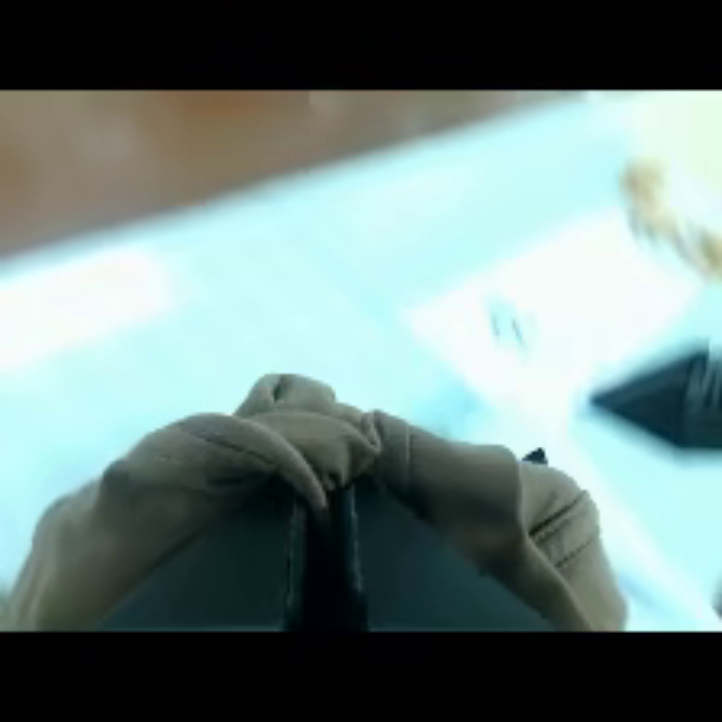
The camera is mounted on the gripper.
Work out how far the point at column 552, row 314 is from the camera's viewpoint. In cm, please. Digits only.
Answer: 113.8
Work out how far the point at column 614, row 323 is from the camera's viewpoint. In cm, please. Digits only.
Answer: 117.9
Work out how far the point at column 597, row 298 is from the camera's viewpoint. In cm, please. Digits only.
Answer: 120.5
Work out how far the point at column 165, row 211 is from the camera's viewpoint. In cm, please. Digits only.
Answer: 95.1
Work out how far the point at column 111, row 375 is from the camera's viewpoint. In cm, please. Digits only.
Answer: 75.6
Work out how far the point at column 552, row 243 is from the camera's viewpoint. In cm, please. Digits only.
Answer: 125.6
